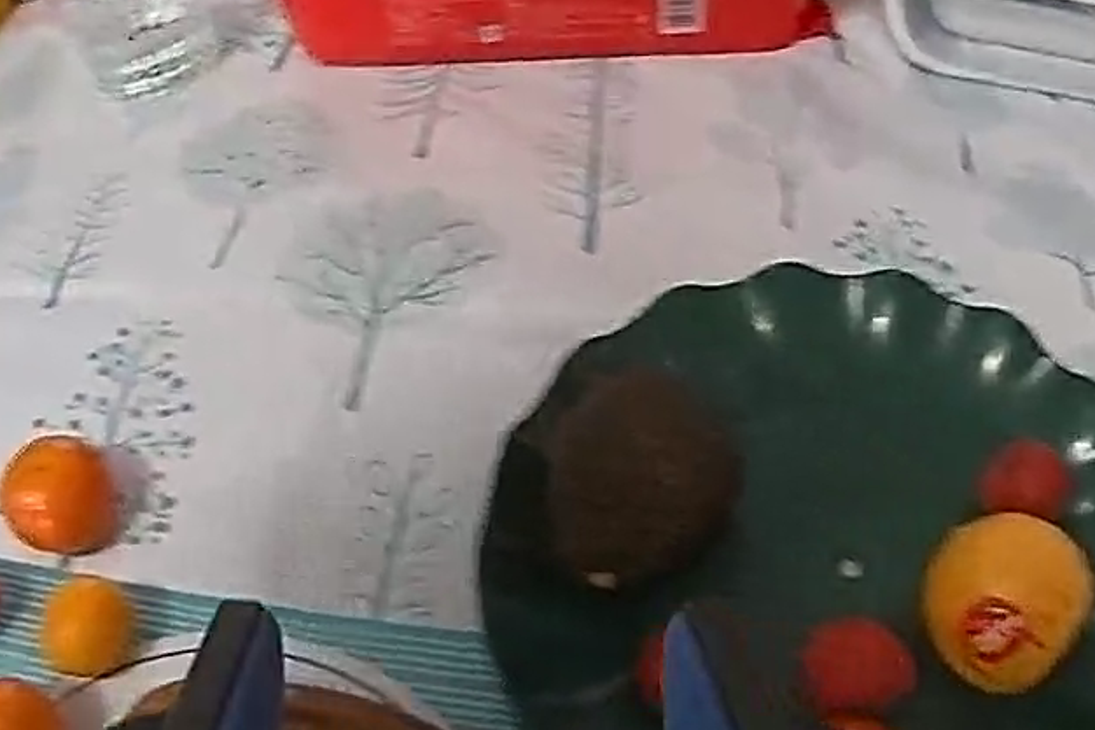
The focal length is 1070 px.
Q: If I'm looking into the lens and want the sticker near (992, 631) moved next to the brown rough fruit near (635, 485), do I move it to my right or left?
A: right
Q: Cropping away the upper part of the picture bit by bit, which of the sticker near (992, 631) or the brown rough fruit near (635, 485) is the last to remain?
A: the sticker
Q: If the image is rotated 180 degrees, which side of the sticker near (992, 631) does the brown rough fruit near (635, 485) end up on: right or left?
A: right
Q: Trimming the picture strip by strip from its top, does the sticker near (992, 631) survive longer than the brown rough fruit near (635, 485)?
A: yes
